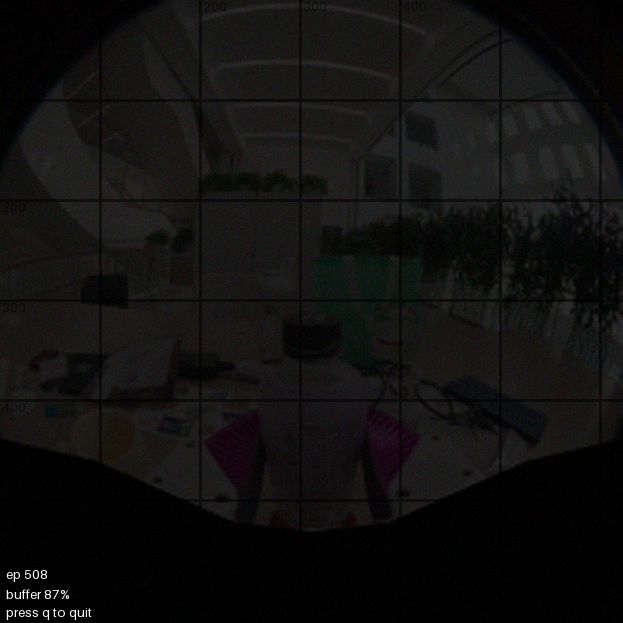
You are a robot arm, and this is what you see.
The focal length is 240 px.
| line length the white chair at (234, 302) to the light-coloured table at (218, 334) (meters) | 0.28 |
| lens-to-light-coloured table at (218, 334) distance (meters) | 0.69 |
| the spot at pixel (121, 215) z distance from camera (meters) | 2.86 |
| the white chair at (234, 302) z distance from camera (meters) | 0.95 |
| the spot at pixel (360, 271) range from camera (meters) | 0.51 |
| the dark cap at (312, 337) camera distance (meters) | 0.10 |
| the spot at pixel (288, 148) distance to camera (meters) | 6.39 |
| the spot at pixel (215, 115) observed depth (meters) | 4.32 |
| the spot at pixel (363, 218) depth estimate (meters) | 6.42 |
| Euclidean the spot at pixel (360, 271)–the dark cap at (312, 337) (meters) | 0.44 |
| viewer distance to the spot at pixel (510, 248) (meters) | 1.92 |
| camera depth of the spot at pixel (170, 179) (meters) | 4.52 |
